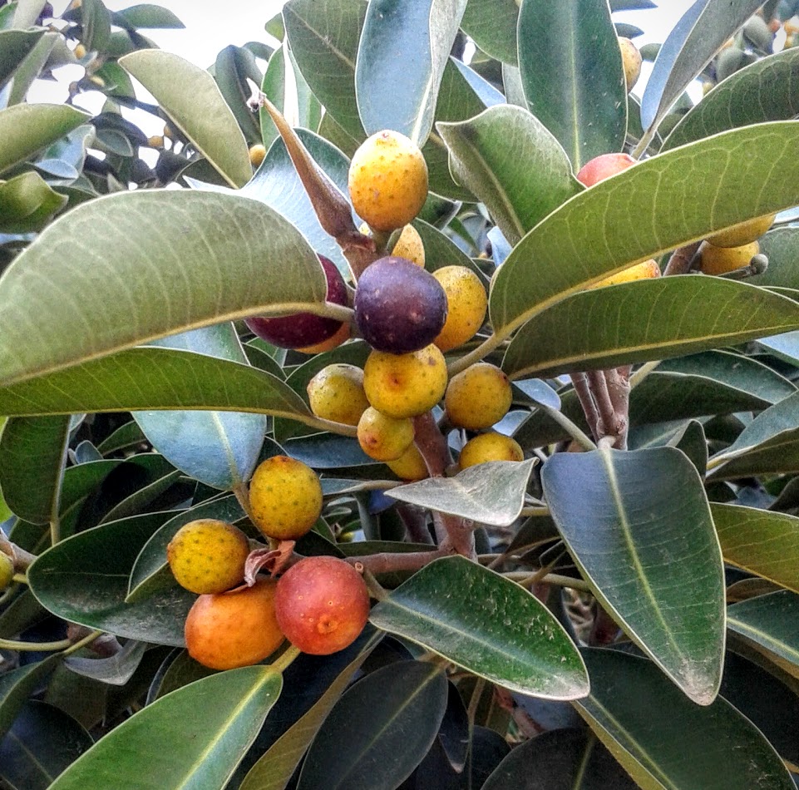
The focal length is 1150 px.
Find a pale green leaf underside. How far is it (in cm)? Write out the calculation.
Location: (474, 491)
Opposite edges: (387, 495), (525, 488)
Span in the image = sqrt((525 - 387)^2 + (495 - 488)^2) = 138 px
Real span: about 2.8 cm
Depth = focal length * real span / span in the image = 1150 * 2.8 / 138 = 23.3 cm
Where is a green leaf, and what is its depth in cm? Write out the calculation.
Location: (646, 555)
Opposite edges: (594, 452), (716, 692)
Span in the image = sqrt((716 - 594)^2 + (692 - 452)^2) = 269 px
Real span: about 5.8 cm
Depth = focal length * real span / span in the image = 1150 * 5.8 / 269 = 24.8 cm
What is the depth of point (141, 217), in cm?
19.6
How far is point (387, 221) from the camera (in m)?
0.246
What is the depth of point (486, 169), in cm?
25.0
